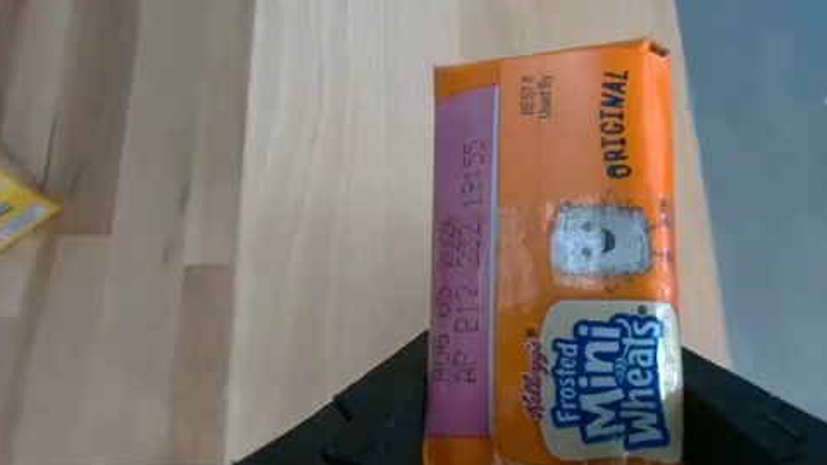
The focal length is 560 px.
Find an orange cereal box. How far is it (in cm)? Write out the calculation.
Pixel: (555, 341)
Edges: (433, 279), (674, 269)
Span in the image = sqrt((674 - 433)**2 + (279 - 269)**2) = 241 px
Real span ~ 3.6 cm
Depth = focal length * real span / span in the image = 560 * 3.6 / 241 = 8.4 cm
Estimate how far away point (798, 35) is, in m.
1.557
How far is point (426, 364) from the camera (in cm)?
8.9
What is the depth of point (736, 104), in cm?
146.6
